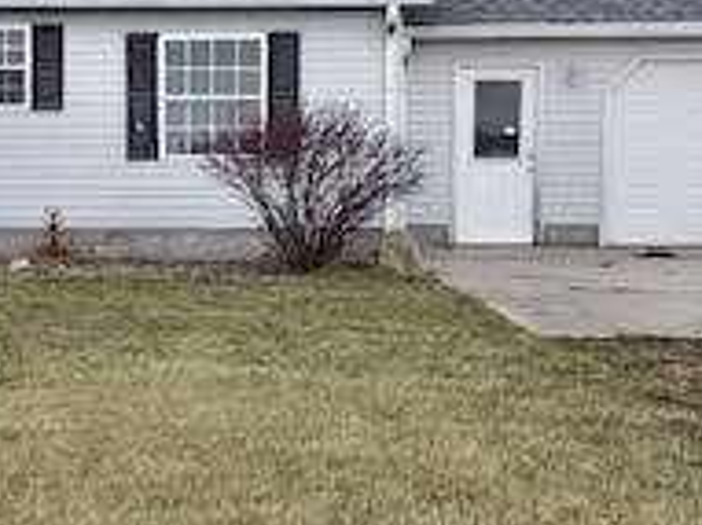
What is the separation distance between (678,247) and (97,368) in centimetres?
922

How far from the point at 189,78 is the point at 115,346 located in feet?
19.6

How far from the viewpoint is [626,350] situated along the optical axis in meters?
8.87

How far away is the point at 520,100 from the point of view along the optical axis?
14995 millimetres

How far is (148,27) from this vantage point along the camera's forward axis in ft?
44.6

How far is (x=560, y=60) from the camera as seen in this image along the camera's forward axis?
14953 mm

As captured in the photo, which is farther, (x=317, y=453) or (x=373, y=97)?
(x=373, y=97)

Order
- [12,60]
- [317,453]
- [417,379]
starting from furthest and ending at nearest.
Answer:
[12,60] → [417,379] → [317,453]

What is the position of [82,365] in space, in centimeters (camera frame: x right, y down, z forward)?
(-158, 61, 766)

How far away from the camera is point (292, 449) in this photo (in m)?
5.83

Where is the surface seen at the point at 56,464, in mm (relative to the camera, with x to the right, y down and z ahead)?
(-1223, 841, 5419)

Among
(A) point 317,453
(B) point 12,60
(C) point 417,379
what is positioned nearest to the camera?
(A) point 317,453

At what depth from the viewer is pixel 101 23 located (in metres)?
13.5

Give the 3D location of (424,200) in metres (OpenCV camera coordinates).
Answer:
(0.77, -0.71, 14.95)

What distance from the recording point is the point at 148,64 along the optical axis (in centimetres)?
1367

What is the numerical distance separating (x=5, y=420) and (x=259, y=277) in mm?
6241

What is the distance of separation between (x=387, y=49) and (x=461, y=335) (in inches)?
218

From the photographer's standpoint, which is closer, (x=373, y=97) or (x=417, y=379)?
(x=417, y=379)

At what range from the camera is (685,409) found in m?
7.17

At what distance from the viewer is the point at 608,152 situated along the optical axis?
15.1 m

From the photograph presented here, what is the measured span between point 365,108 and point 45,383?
7421 millimetres

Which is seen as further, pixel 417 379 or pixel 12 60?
pixel 12 60

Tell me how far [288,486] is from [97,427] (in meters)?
1.22
